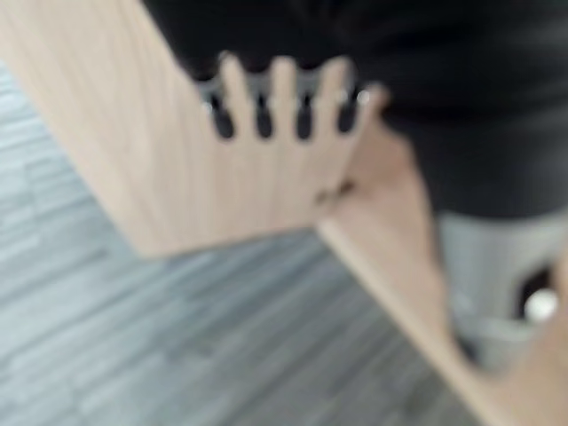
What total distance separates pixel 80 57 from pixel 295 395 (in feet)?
1.594

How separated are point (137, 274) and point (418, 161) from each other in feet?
1.819

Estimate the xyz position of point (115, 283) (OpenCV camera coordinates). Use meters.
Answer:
(-0.315, 0.099, 0.506)

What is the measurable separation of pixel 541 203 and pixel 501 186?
19 millimetres

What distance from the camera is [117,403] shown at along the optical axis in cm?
39.9

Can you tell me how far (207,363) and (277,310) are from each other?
138mm

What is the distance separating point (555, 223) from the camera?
0.262ft

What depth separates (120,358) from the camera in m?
0.433

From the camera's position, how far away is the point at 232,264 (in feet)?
1.751

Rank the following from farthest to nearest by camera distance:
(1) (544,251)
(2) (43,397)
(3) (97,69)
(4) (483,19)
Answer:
(2) (43,397), (3) (97,69), (1) (544,251), (4) (483,19)

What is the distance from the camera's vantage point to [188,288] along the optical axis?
503 millimetres

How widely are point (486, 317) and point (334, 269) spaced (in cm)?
44.3

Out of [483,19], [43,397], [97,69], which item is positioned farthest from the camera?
[43,397]

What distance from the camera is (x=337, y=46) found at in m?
0.078

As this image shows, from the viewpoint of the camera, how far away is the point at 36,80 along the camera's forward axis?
0.833 feet

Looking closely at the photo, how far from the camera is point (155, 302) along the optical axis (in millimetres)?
486

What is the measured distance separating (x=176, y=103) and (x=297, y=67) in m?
0.250

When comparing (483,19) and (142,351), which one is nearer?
(483,19)

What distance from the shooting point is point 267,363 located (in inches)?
17.31

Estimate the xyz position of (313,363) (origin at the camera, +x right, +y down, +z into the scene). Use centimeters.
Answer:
(3.9, 21.7, 44.6)

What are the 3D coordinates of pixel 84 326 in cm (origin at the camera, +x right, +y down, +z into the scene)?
(-33.9, 16.1, 46.1)

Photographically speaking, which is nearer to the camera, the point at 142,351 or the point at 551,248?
the point at 551,248

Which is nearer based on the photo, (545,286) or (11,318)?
(545,286)
